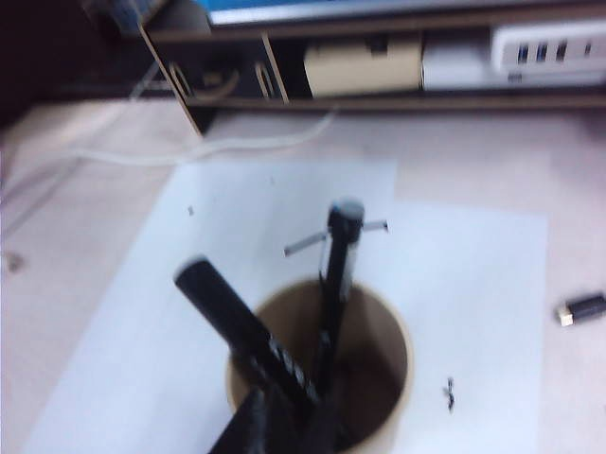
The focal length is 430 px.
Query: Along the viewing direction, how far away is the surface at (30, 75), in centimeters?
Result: 45.1 centimeters
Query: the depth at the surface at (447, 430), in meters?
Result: 0.229 meters
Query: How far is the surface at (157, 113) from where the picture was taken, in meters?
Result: 0.483 meters
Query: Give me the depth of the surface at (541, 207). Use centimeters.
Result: 29.8 centimeters
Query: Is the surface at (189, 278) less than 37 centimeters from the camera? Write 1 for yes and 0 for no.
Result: 1
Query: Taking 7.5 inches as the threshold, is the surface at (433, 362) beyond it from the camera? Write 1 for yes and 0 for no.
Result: 1
